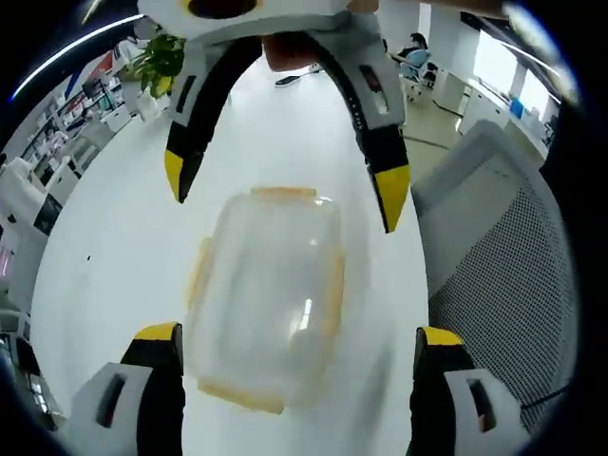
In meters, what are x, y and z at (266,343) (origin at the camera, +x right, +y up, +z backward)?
(-0.035, -0.109, -0.180)

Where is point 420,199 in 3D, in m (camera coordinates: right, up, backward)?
(0.185, 0.056, -0.270)

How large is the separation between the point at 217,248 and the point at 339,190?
18.2cm

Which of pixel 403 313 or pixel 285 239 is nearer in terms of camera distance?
pixel 403 313

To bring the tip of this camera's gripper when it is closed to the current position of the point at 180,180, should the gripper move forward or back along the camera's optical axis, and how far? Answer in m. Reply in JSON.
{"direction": "back", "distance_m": 0.021}

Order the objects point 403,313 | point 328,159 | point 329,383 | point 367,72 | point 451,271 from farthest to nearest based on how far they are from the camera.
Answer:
point 328,159 > point 451,271 > point 403,313 > point 329,383 > point 367,72

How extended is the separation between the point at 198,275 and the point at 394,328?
0.233m

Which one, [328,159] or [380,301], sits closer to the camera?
[380,301]

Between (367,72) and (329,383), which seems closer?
(367,72)

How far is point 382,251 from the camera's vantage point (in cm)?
22.5

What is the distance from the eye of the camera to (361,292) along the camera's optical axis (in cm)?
20.3

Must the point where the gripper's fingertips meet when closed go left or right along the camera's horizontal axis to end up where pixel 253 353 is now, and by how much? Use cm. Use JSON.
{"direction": "left", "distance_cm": 4.6}

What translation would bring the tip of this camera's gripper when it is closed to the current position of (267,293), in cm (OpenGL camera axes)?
(-3.3, -1.1, -8.3)

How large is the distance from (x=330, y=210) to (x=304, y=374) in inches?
7.74

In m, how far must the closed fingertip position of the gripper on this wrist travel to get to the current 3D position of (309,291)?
0.084

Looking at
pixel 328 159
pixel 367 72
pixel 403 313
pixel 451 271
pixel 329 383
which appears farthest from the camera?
pixel 328 159

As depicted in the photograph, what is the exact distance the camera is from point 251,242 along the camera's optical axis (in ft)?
0.786

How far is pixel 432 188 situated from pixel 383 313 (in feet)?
0.638

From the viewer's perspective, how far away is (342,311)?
0.636 feet

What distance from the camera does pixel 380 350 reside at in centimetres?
16.9

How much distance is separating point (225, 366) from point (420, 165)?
6.279 ft

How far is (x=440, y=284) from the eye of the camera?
218 mm

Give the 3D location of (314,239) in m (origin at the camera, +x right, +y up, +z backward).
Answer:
(0.016, -0.006, -0.237)

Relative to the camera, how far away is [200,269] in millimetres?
224

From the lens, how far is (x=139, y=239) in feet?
0.832

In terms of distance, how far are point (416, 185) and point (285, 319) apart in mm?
269

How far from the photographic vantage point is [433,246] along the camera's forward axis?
0.817ft
